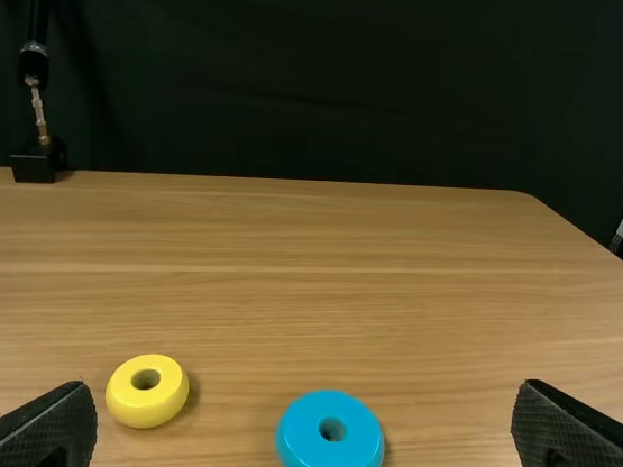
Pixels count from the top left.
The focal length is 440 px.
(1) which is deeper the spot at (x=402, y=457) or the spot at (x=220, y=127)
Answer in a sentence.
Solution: In this photo, of the spot at (x=402, y=457) and the spot at (x=220, y=127), the more distant one is the spot at (x=220, y=127).
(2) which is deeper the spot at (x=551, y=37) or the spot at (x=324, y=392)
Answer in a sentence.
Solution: In this photo, of the spot at (x=551, y=37) and the spot at (x=324, y=392), the more distant one is the spot at (x=551, y=37).
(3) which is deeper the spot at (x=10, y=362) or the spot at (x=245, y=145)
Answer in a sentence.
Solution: In this photo, of the spot at (x=10, y=362) and the spot at (x=245, y=145), the more distant one is the spot at (x=245, y=145).
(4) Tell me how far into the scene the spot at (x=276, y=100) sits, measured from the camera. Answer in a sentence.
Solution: The depth at the spot at (x=276, y=100) is 0.654 meters.
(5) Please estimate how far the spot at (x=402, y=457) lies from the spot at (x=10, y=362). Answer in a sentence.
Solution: A straight line from the spot at (x=402, y=457) to the spot at (x=10, y=362) would be 0.266 meters long.
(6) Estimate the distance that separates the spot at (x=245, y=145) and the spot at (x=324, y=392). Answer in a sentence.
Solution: The segment joining the spot at (x=245, y=145) and the spot at (x=324, y=392) has a length of 0.484 meters.
